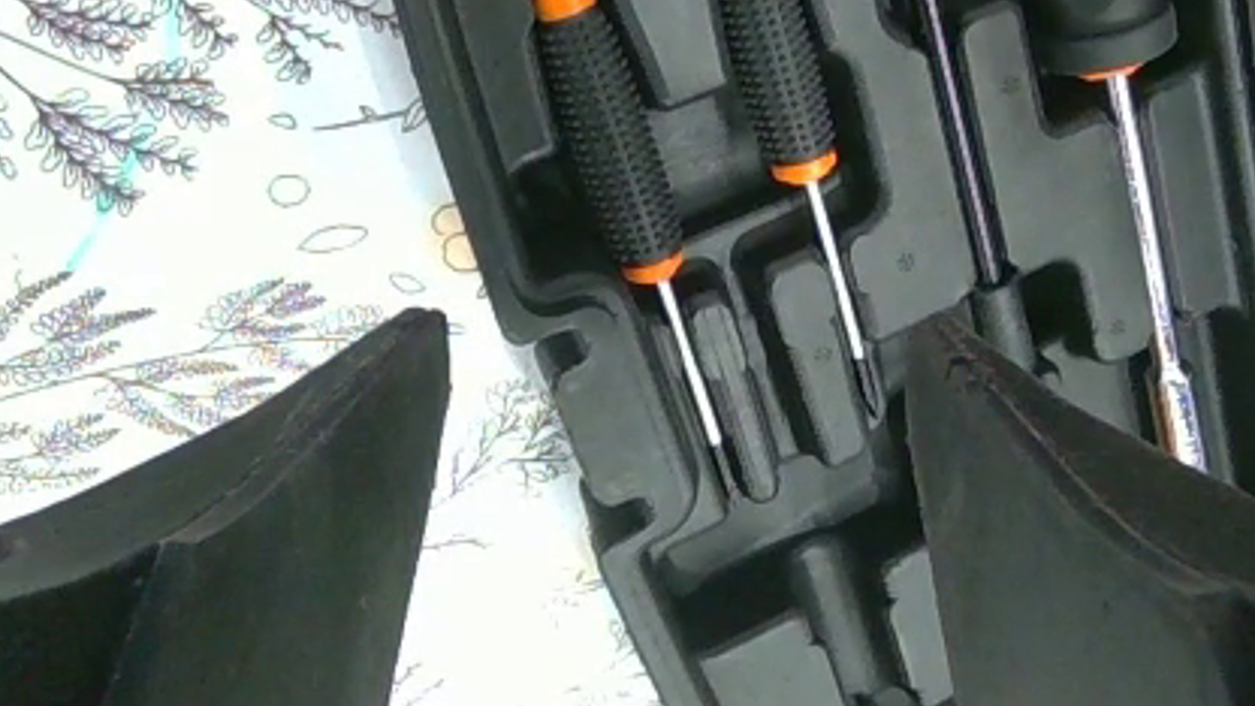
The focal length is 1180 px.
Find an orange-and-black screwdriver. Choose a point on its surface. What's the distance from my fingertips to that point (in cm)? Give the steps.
Where the fingertips would meet: at (671, 336), depth ≈ 14.9 cm
Orange-and-black screwdriver: at (583, 61), depth ≈ 17.9 cm
Forward = object depth - fingertip depth = 17.9 - 14.9 = 3.0 cm
Right of the fingertips ≈ -1.4 cm
Down from the fingertips ≈ -3.8 cm
Straight-line distance = √(forward² + right² + down²) = √(3.0² + (-1.4)² + (-3.8)²) = 5.0 cm
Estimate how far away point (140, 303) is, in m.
0.192
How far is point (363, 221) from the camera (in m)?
0.200
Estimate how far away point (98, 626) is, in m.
0.064
